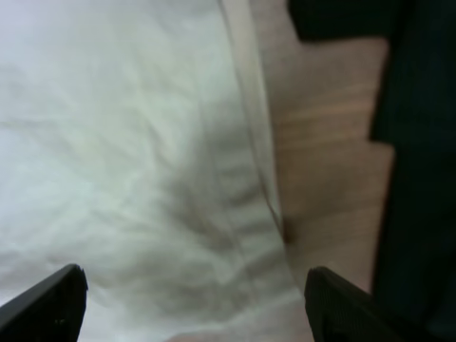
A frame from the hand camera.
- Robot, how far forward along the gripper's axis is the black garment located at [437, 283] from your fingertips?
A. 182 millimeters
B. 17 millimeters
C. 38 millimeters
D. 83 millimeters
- D. 83 millimeters
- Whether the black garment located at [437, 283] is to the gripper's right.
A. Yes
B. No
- A. Yes
